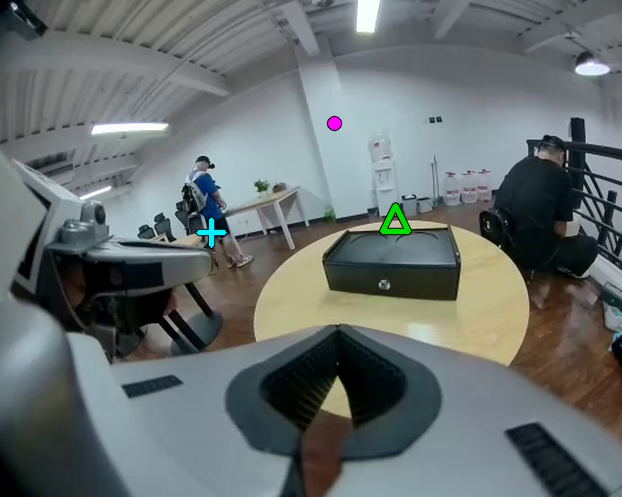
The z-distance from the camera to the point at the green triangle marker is 7.8 ft.
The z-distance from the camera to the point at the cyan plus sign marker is 7.3 ft.
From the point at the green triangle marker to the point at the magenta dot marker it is 5.4 ft.
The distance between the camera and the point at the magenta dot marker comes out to 7.1 ft.
